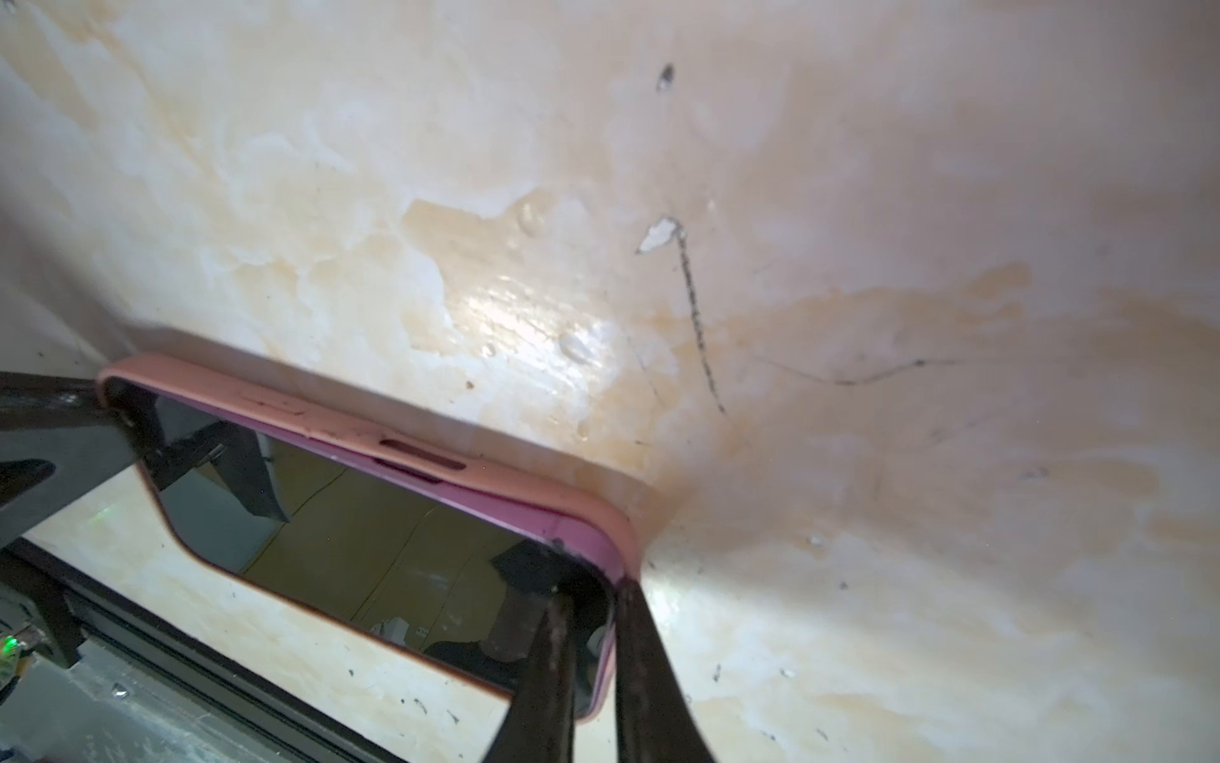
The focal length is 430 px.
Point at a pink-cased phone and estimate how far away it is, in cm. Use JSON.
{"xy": [531, 504], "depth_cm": 9.3}
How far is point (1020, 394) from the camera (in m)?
0.07
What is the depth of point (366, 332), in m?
0.10
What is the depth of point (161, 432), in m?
0.12
